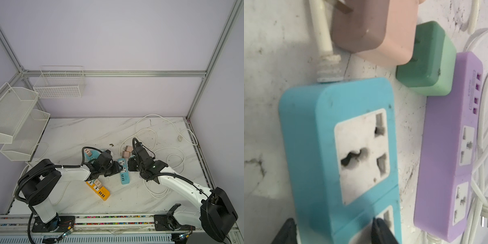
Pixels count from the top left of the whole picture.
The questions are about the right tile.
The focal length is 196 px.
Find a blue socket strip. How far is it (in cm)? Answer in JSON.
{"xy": [334, 159], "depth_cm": 7.7}
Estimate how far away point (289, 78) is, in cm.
9.5
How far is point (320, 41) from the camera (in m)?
0.10
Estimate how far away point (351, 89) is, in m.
0.08
